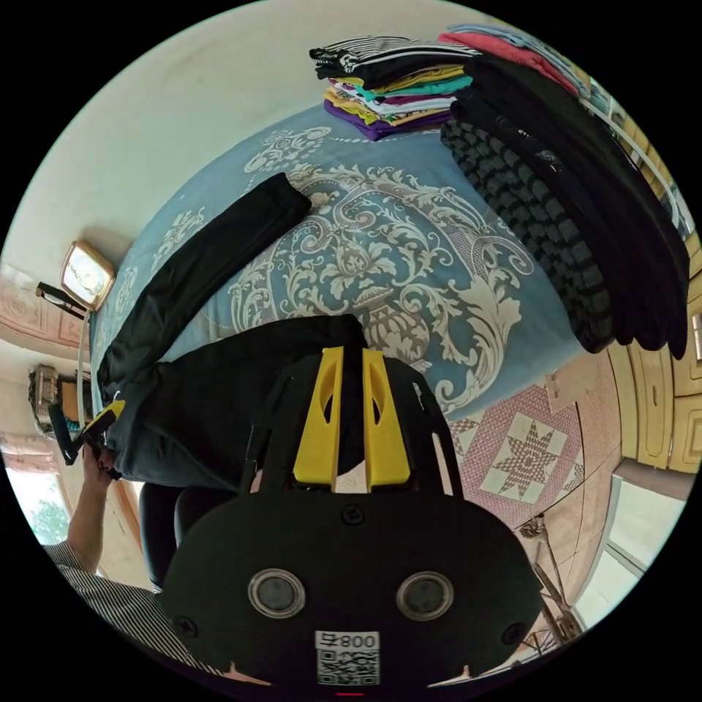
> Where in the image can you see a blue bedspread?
column 409, row 241
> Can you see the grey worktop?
no
